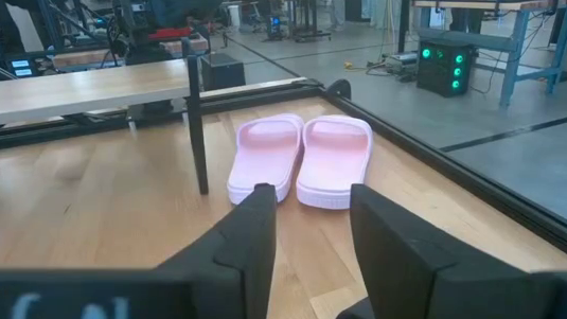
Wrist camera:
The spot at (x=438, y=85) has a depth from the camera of 3.26m.
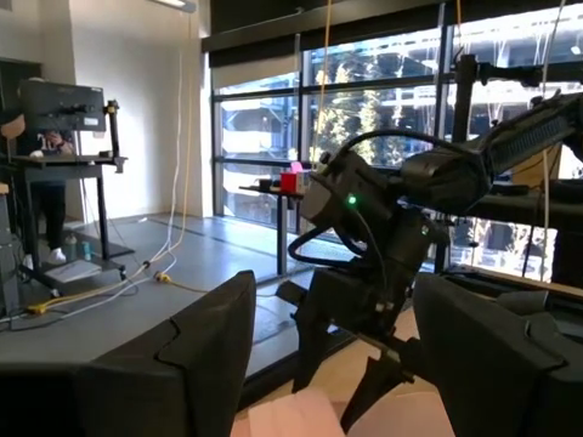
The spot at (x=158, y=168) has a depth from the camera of 4.69m.
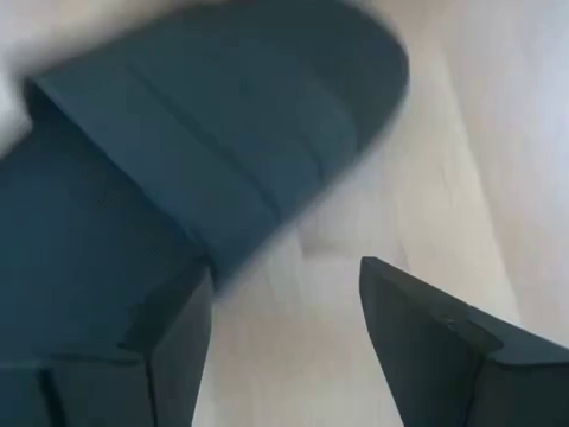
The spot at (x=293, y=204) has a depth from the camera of 0.14m.
